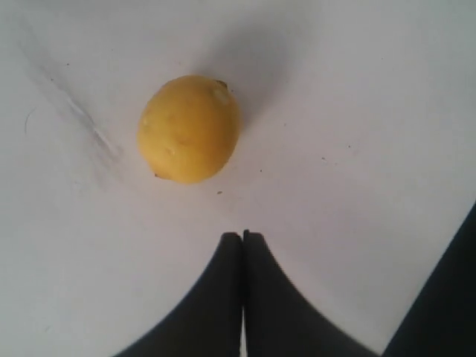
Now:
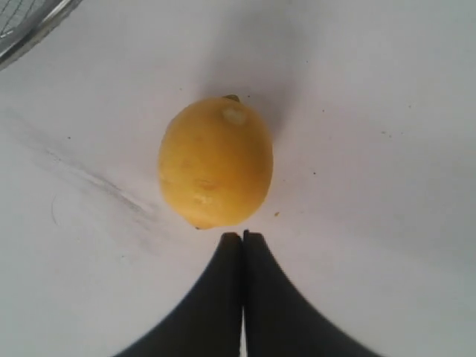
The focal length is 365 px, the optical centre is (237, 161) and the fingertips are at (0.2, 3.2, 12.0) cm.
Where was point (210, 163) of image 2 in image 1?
[190, 124]
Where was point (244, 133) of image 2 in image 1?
[224, 112]
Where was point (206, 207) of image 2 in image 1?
[172, 158]
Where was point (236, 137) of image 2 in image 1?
[218, 112]
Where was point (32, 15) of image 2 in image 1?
out of view
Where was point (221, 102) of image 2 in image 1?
[213, 83]
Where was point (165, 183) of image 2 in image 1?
[146, 127]
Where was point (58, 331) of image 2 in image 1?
out of view
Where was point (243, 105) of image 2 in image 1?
[228, 93]
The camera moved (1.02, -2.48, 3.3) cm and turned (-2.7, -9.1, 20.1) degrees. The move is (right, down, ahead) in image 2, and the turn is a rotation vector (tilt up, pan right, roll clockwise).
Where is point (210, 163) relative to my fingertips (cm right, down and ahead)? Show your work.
Match in image 1: (190, 124)
Lens distortion: small
Corrected for the turn = (190, 124) rotated by (2.7, 9.1, -20.1) degrees = (234, 116)
Parallax in y = 116 − 163 = -47 px
Pixels from centre = 116 − 161 = -45 px
Depth = (focal length × move down − pixels from centre × move ahead) ÷ parallax = (365 × (-2.48) − (-45) × 3.3) ÷ (-47) = (-905.2 − (-148.5)) ÷ (-47) = -756.7 ÷ (-47) = 16.1 cm
Right of the camera = (x − centre x) × depth ÷ focal length = (210 − 237) × 16.1 ÷ 365 = -1.2 cm
Down from the camera = (y − centre y) × depth ÷ focal length = (163 − 161) × 16.1 ÷ 365 = 0.1 cm
From the fingertips = (right, down, depth) − fingertips = (-1.2, 0.1, 16.1) − (0.2, 3.2, 12.0) = (-1.4, -3.1, 4.1) cm
If I closed now, would that point be between the fingertips? no
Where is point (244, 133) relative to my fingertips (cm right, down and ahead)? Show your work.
Match in image 1: (224, 112)
Lens distortion: small
Corrected for the turn = (224, 112) rotated by (2.7, 9.1, -20.1) degrees = (262, 92)
Parallax in y = 92 − 133 = -41 px
Pixels from centre = 92 − 161 = -69 px
Depth = (focal length × move down − pixels from centre × move ahead) ÷ parallax = (365 × (-2.48) − (-69) × 3.3) ÷ (-41) = (-905.2 − (-227.7)) ÷ (-41) = -677.5 ÷ (-41) = 16.5 cm
Right of the camera = (x − centre x) × depth ÷ focal length = (244 − 237) × 16.5 ÷ 365 = 0.3 cm
Down from the camera = (y − centre y) × depth ÷ focal length = (133 − 161) × 16.5 ÷ 365 = -1.3 cm
From the fingertips = (right, down, depth) − fingertips = (0.3, -1.3, 16.5) − (0.2, 3.2, 12.0) = (0.1, -4.5, 4.5) cm
If I closed now, would that point be between the fingertips? no
